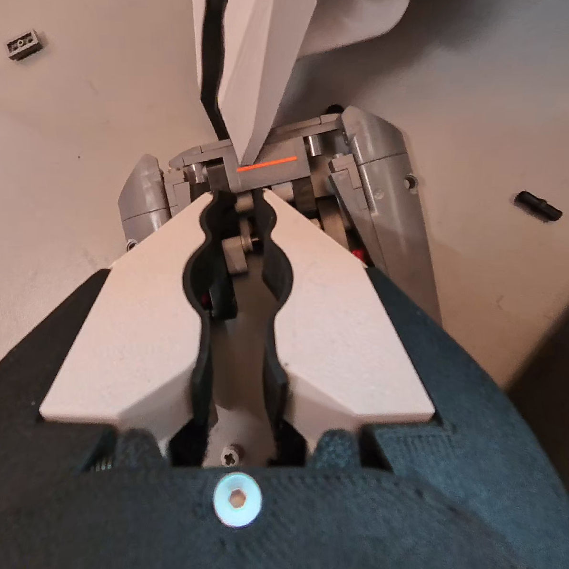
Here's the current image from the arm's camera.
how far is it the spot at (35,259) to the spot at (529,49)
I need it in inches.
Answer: 9.2
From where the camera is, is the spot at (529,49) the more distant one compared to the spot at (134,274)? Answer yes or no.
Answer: yes
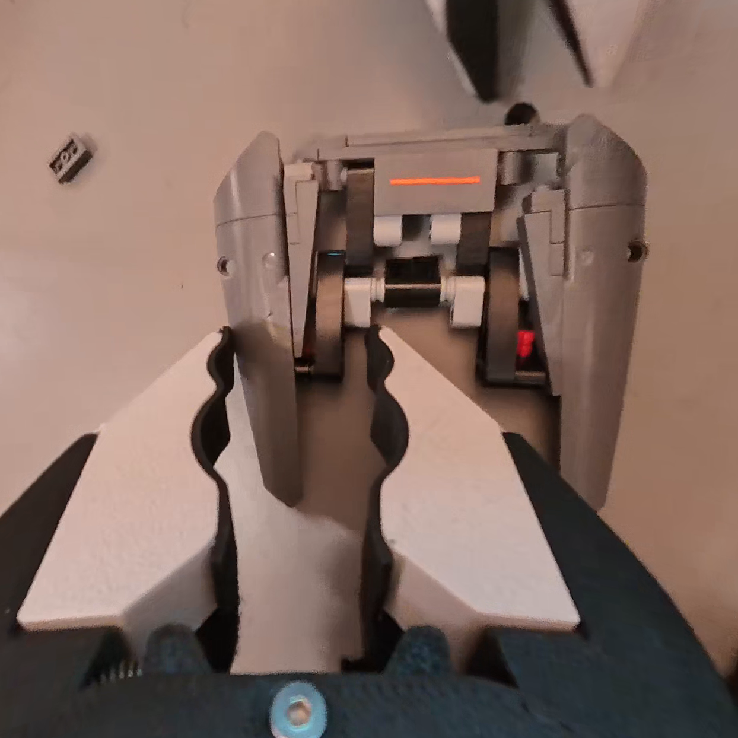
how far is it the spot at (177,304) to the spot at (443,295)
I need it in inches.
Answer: 3.5
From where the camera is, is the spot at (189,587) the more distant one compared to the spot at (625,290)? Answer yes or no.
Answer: no
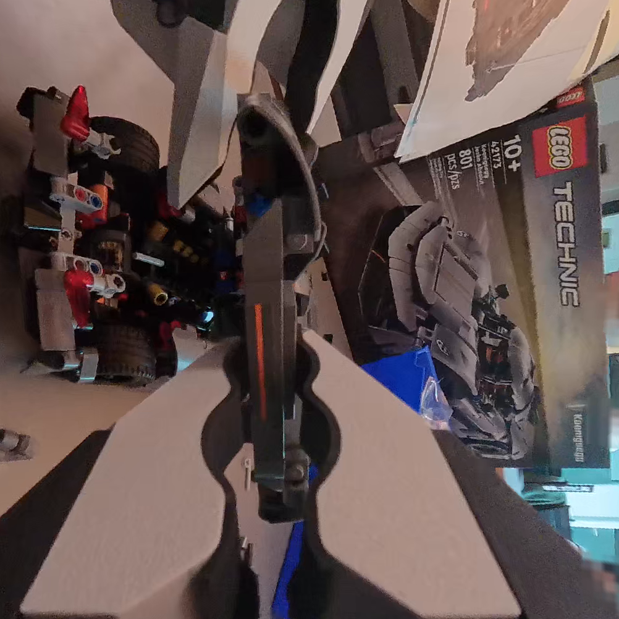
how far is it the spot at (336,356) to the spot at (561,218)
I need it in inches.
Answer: 17.6
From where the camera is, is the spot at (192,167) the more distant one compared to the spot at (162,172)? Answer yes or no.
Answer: no
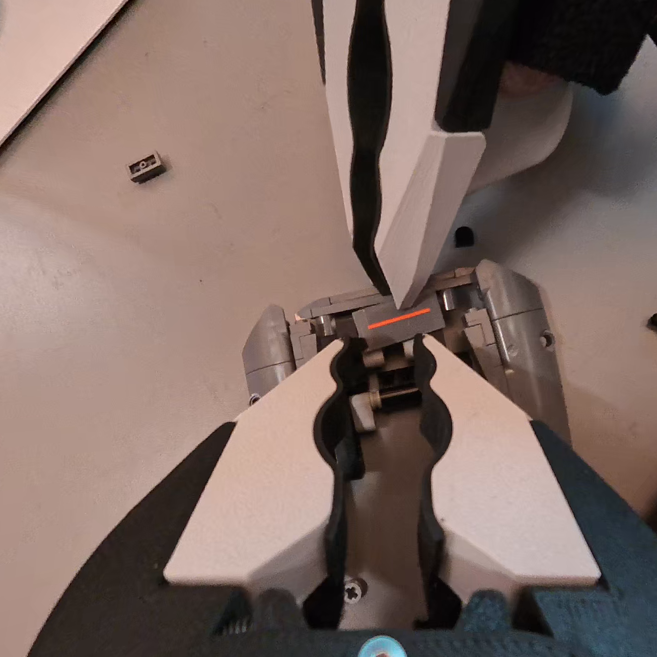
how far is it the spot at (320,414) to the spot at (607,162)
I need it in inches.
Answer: 6.5
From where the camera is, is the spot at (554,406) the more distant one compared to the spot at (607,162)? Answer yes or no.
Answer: no
